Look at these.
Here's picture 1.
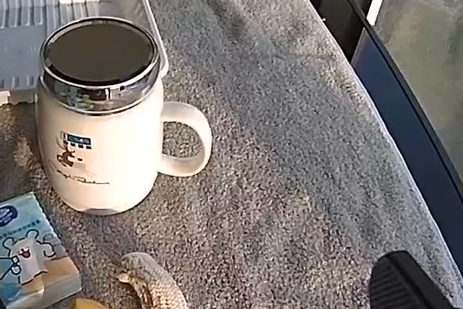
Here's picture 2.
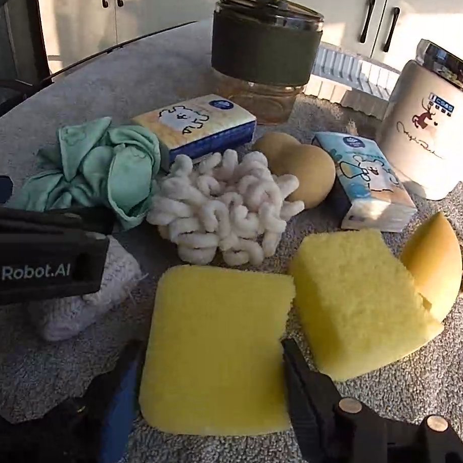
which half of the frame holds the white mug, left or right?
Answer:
right
